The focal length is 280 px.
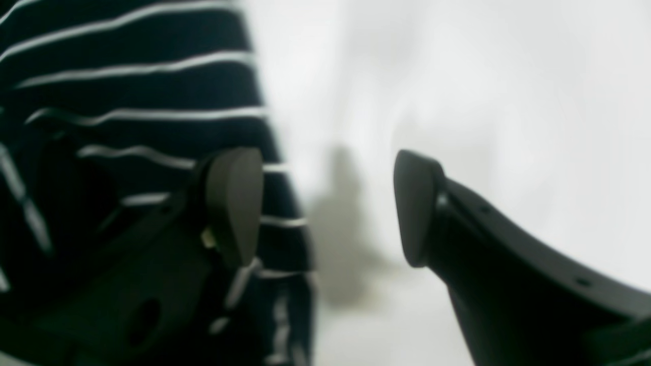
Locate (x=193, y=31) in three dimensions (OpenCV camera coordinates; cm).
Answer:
(-6.9, -7.8, 14.3)

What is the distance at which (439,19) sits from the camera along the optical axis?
0.522ft

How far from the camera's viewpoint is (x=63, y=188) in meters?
0.122

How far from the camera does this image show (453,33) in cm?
15.9

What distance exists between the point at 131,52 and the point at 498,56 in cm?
20.0

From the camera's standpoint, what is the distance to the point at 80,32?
139mm

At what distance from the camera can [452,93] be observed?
0.521 feet

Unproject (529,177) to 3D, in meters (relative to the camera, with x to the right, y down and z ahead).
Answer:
(0.117, -0.003, 0.160)

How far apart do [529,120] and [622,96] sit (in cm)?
6.1

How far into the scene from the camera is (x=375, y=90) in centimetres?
15.7

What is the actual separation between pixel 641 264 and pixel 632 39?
0.135 meters

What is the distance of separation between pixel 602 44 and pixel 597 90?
0.028 metres

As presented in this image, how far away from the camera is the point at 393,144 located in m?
0.158

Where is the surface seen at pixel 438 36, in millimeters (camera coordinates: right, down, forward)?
(64, -84, 159)

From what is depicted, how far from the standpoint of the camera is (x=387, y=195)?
15.9 cm

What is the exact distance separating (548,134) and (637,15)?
0.096 metres

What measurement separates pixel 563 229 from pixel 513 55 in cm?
10.5

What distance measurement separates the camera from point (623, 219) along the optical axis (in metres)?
0.160
